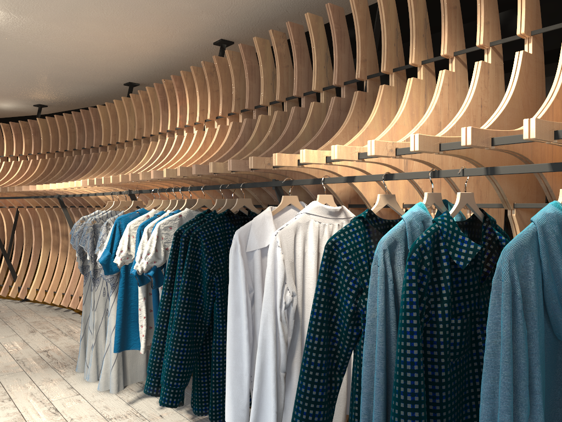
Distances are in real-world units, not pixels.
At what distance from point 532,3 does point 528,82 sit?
13.5 inches

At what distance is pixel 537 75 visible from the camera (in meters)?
2.13

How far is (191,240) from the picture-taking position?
2392mm

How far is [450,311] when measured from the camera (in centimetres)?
147

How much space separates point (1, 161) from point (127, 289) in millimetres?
5131

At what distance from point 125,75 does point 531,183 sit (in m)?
4.56

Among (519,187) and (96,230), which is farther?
(96,230)

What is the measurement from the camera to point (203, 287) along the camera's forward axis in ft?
7.95

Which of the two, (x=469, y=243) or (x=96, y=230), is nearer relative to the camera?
(x=469, y=243)

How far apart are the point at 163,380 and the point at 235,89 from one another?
88.5 inches

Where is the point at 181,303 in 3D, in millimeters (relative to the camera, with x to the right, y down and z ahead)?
(-482, 488, 2353)

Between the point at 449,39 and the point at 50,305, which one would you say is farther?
the point at 50,305

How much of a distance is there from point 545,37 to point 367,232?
299 centimetres

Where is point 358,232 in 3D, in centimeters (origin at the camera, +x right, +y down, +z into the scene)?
(28, 10, 173)

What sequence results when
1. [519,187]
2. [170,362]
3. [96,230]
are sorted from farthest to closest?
[96,230], [170,362], [519,187]

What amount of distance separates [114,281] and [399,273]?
2.51m

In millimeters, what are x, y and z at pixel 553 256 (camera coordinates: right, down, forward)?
(703, 138, 1255)

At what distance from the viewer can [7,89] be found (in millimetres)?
6078

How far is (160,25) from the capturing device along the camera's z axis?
3.94 meters

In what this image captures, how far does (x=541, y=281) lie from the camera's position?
1303 mm

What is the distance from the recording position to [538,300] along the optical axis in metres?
1.24

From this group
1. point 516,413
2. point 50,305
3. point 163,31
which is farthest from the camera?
point 50,305

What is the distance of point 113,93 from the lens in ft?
20.7
